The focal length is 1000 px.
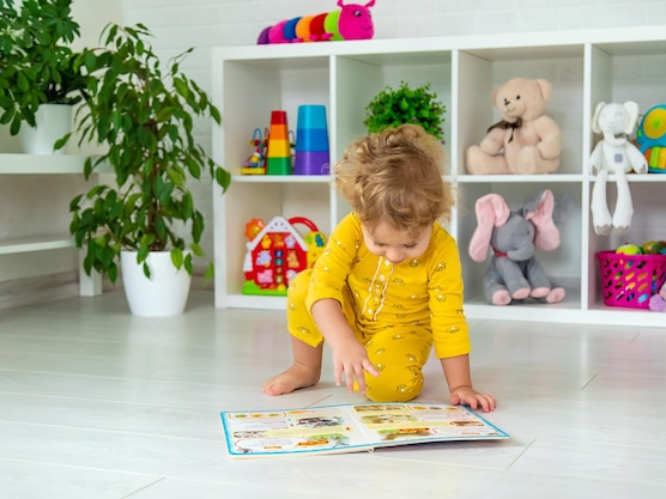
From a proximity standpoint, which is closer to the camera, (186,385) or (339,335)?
(339,335)

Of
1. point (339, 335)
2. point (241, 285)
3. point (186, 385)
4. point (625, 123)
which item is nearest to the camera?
point (339, 335)

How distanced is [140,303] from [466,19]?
141 cm

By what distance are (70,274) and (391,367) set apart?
6.52ft

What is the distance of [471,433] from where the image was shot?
1.55m

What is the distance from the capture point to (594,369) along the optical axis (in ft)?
7.12

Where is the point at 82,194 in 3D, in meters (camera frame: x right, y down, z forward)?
(-0.82, -0.18, 3.27)

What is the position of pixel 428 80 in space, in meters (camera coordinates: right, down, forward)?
(0.32, -0.57, 3.35)

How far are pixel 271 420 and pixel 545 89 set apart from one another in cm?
163

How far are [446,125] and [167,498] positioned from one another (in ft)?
7.39

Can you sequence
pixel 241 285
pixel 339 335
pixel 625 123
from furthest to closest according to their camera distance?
pixel 241 285, pixel 625 123, pixel 339 335

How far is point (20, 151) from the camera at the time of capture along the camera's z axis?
3180 millimetres

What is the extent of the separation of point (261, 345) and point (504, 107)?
1048mm

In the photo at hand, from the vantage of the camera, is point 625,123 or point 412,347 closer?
point 412,347

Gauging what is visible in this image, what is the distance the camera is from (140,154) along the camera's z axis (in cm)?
297

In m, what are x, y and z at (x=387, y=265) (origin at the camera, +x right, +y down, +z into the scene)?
(0.10, 0.03, 1.86)

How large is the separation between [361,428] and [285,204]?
2.03m

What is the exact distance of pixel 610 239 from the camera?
10.3 ft

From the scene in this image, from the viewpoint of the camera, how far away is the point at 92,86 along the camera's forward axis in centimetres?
289

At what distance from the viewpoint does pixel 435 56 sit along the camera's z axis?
3.09m

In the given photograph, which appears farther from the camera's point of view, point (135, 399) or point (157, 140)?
point (157, 140)

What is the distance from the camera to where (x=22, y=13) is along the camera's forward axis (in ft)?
9.24

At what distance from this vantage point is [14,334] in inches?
106
